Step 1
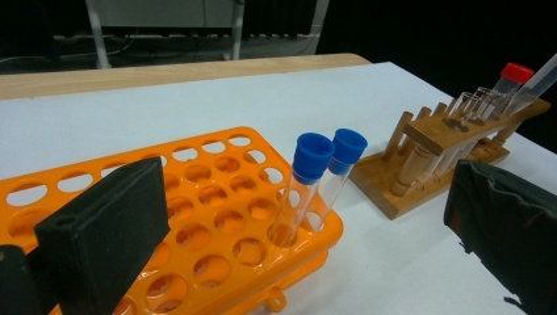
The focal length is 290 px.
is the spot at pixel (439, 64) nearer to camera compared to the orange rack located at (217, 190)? Nope.
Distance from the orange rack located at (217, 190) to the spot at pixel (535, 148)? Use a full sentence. Taking depth into account, the spot at pixel (535, 148) and the orange rack located at (217, 190) are 0.487 m apart.
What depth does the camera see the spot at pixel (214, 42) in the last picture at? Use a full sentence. Measured from the camera, the spot at pixel (214, 42) in the last picture is 2.126 m away.
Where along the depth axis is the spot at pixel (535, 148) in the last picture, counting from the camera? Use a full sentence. Judging by eye, the spot at pixel (535, 148) in the last picture is 0.424 m from the camera.
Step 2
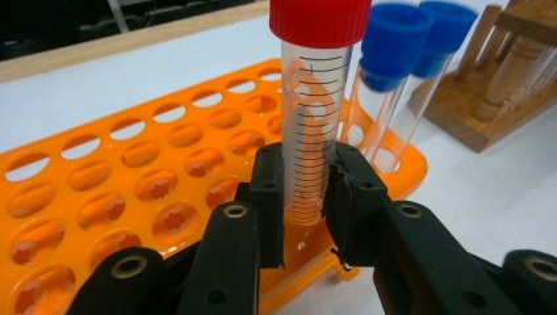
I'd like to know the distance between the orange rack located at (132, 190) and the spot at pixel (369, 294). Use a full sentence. The segment joining the orange rack located at (132, 190) and the spot at pixel (369, 294) has a length of 0.119 m.
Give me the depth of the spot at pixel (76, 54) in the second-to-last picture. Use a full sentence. Relative to the camera, the spot at pixel (76, 54) in the second-to-last picture sits at a depth of 1.634 m.
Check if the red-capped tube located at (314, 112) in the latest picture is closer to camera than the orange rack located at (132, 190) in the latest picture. Yep.
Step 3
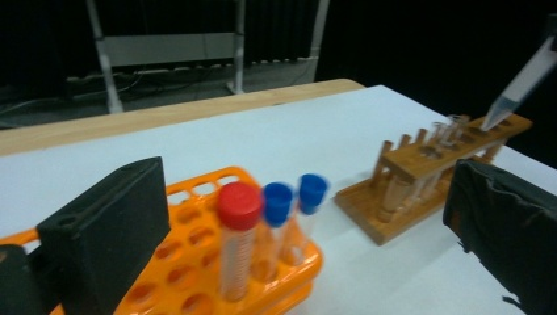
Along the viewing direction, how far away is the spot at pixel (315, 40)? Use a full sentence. The spot at pixel (315, 40) appears at a camera distance of 2.718 m.
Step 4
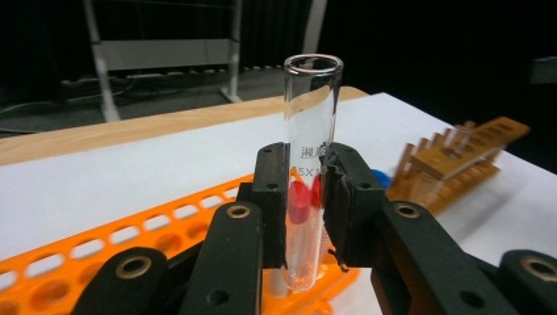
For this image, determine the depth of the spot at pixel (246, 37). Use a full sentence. Measured from the camera, the spot at pixel (246, 37) is 2.281 m away.
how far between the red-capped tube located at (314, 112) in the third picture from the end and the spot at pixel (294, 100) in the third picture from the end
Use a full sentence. Measured in 3D, the distance from the red-capped tube located at (314, 112) in the third picture from the end to the spot at pixel (294, 100) in the third picture from the end is 0.005 m.
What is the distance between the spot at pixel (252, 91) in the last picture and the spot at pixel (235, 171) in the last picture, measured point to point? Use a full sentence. Measured point to point, the spot at pixel (252, 91) in the last picture and the spot at pixel (235, 171) in the last picture are 1.862 m apart.
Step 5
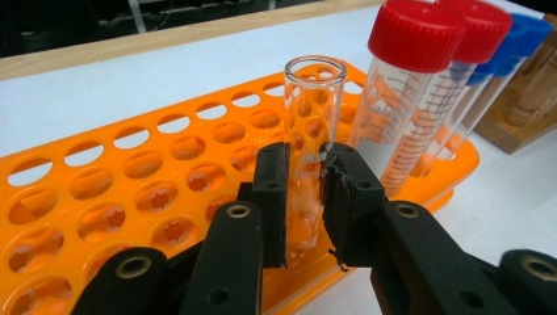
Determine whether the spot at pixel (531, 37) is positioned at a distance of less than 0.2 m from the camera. Yep.
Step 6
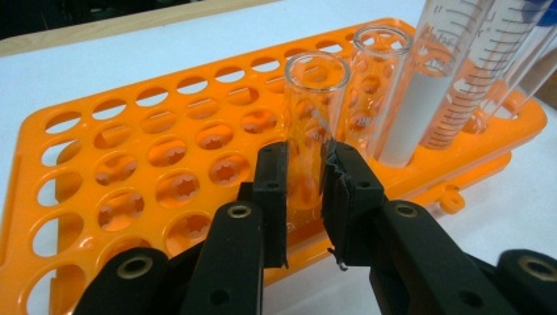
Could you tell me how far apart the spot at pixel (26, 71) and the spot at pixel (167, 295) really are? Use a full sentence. Between the spot at pixel (26, 71) and the spot at pixel (167, 295), the distance is 0.312 m.
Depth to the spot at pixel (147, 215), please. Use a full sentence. The depth of the spot at pixel (147, 215) is 0.111 m.
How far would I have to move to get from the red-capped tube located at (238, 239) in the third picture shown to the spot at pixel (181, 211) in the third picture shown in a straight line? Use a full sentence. The distance from the red-capped tube located at (238, 239) in the third picture shown to the spot at pixel (181, 211) in the third picture shown is 0.102 m.
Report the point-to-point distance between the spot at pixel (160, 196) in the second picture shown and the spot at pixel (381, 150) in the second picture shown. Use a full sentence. The distance of the spot at pixel (160, 196) in the second picture shown from the spot at pixel (381, 150) in the second picture shown is about 0.096 m.
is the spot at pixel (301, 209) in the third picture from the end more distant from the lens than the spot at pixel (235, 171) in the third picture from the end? Nope.
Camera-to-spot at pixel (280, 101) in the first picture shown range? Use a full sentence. Along the camera's viewing axis, the spot at pixel (280, 101) in the first picture shown is 0.387 m out.
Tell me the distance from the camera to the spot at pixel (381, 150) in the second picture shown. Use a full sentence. The camera is separated from the spot at pixel (381, 150) in the second picture shown by 0.121 m.
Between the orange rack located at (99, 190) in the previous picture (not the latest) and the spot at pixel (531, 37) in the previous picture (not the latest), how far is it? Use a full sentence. The spot at pixel (531, 37) in the previous picture (not the latest) and the orange rack located at (99, 190) in the previous picture (not the latest) are 0.184 m apart.
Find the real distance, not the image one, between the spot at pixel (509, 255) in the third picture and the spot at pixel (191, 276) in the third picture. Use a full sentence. The vector from the spot at pixel (509, 255) in the third picture to the spot at pixel (191, 276) in the third picture has a length of 0.163 m.
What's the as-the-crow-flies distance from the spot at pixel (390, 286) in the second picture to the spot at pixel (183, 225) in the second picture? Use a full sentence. The distance of the spot at pixel (390, 286) in the second picture from the spot at pixel (183, 225) in the second picture is about 0.080 m.
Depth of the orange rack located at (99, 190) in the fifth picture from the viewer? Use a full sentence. Seen from the camera, the orange rack located at (99, 190) in the fifth picture lies at a depth of 0.132 m.
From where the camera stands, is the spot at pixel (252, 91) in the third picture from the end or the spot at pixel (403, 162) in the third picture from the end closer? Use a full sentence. Of the spot at pixel (403, 162) in the third picture from the end and the spot at pixel (252, 91) in the third picture from the end, the one nearer the lens is the spot at pixel (403, 162) in the third picture from the end.
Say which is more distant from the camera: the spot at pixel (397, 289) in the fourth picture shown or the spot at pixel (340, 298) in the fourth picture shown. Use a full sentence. For the spot at pixel (397, 289) in the fourth picture shown versus the spot at pixel (340, 298) in the fourth picture shown, the deeper object is the spot at pixel (340, 298) in the fourth picture shown.
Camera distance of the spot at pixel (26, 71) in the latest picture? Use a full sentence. The distance from the camera to the spot at pixel (26, 71) in the latest picture is 0.262 m.
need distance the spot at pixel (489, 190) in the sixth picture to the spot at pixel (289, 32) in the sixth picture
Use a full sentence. The spot at pixel (489, 190) in the sixth picture and the spot at pixel (289, 32) in the sixth picture are 0.227 m apart.
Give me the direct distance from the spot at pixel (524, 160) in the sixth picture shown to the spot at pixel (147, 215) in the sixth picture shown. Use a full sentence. The segment joining the spot at pixel (524, 160) in the sixth picture shown and the spot at pixel (147, 215) in the sixth picture shown has a length of 0.221 m.
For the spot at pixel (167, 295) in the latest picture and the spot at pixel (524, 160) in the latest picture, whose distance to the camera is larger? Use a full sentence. Depth comparison of the spot at pixel (167, 295) in the latest picture and the spot at pixel (524, 160) in the latest picture: the farther is the spot at pixel (524, 160) in the latest picture.
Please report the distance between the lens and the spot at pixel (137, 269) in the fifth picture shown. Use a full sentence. The scene depth at the spot at pixel (137, 269) in the fifth picture shown is 0.059 m.
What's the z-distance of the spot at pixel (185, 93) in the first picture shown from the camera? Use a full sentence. Judging by eye, the spot at pixel (185, 93) in the first picture shown is 0.356 m from the camera.
